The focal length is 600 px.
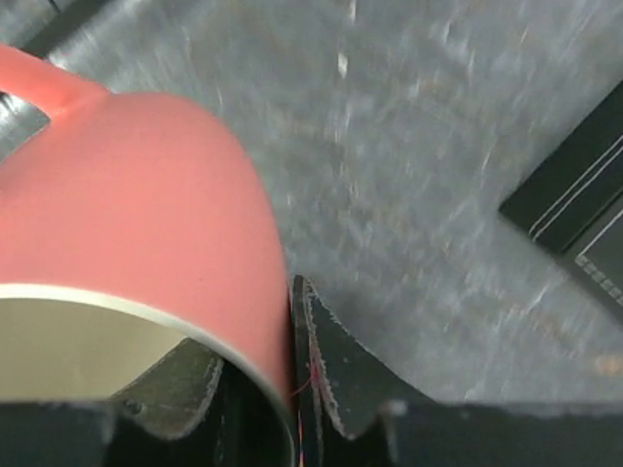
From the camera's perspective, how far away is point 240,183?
13.6 centimetres

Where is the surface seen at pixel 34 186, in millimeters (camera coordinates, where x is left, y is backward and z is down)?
(49, -104, -8)

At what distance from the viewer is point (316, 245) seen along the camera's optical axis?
0.330 m

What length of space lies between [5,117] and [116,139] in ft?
0.724

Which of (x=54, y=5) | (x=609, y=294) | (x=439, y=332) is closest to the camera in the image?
(x=609, y=294)

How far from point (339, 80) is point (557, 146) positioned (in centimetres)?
12.1

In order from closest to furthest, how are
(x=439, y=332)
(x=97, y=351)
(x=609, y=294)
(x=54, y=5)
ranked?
(x=97, y=351), (x=609, y=294), (x=54, y=5), (x=439, y=332)

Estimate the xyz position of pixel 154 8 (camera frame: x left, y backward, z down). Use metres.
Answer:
(0.079, -0.293, -0.113)

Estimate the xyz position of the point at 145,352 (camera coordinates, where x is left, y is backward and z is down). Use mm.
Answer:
(46, -165, 33)

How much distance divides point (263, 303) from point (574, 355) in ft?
0.966

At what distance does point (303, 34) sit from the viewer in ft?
0.986

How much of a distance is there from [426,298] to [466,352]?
0.041 metres

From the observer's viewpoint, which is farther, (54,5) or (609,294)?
(54,5)

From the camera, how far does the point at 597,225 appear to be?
25.4 cm

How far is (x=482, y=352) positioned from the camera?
352 millimetres

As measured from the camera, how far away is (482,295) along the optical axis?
0.342 metres

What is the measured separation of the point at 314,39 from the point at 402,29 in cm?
4.5

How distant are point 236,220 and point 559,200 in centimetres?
20.8

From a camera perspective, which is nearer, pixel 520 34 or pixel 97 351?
pixel 97 351

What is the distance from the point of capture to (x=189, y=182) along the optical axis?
120 millimetres

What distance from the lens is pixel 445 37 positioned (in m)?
0.304

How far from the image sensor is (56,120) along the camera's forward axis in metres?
0.137
